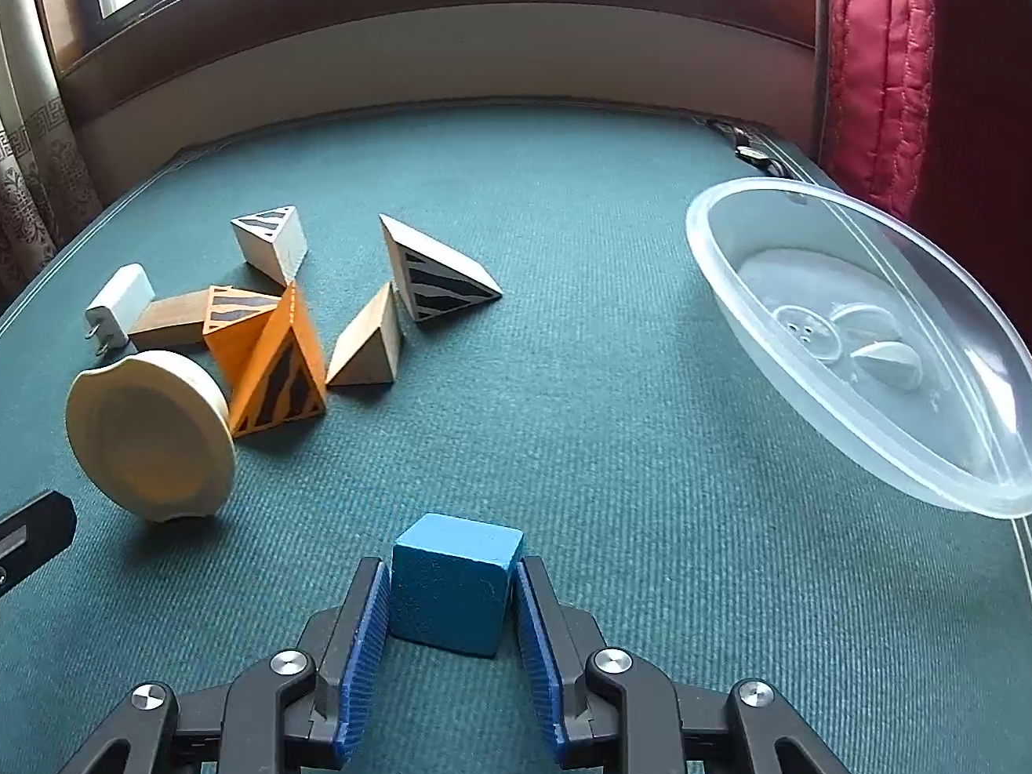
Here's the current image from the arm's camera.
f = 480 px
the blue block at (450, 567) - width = 1.2 inches
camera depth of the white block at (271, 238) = 8.3 inches
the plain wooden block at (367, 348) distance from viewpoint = 6.6 inches
